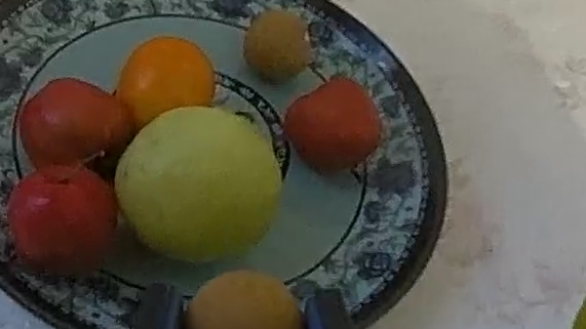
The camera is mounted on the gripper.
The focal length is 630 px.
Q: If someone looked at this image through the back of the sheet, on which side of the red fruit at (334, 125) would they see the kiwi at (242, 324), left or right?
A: Right
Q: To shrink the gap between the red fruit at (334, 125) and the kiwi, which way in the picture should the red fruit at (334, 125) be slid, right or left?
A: Left
